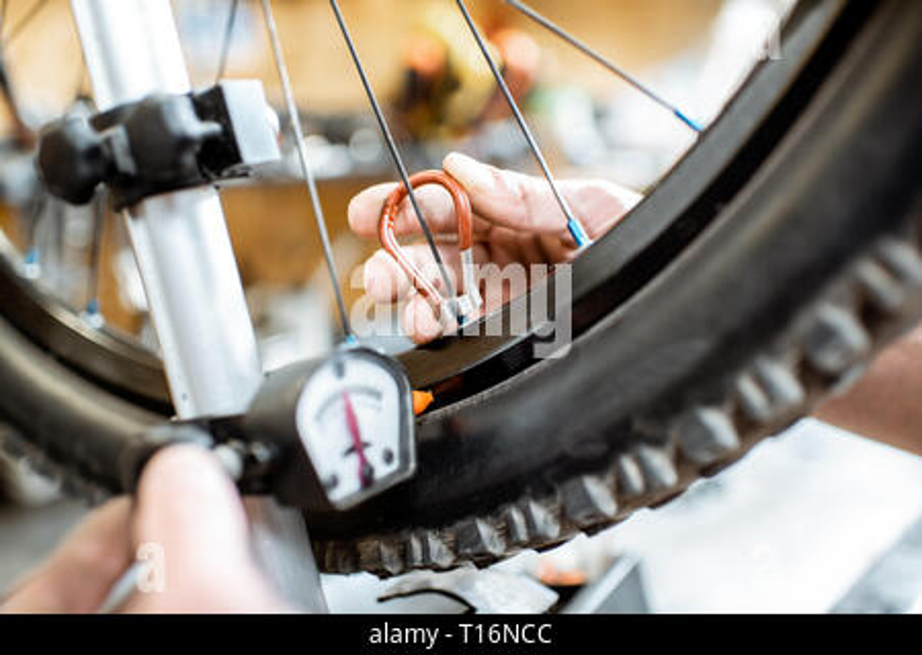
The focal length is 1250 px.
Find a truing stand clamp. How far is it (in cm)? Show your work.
Pixel: (160, 144)
Opposite edges: (39, 168), (275, 121)
Size in the image = sqrt((275 - 39)^2 + (168 - 121)^2) = 241 px
Physical size ≈ 8.6 cm
Depth = focal length * physical size / size in the image = 1250 * 8.6 / 241 = 44.6 cm
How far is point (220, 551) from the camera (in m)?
0.400
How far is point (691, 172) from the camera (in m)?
0.462
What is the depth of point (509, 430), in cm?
47.2
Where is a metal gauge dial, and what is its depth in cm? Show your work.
Pixel: (334, 428)
Opposite edges: (267, 471), (410, 394)
Size in the image = sqrt((410 - 267)^2 + (471 - 394)^2) = 162 px
Physical size ≈ 5.7 cm
Depth = focal length * physical size / size in the image = 1250 * 5.7 / 162 = 44.0 cm
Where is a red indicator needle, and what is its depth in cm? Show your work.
Pixel: (357, 441)
Opposite edges: (345, 391), (367, 486)
Size in the image = sqrt((367 - 345)^2 + (486 - 391)^2) = 98 px
Physical size ≈ 3.4 cm
Depth = focal length * physical size / size in the image = 1250 * 3.4 / 98 = 43.4 cm
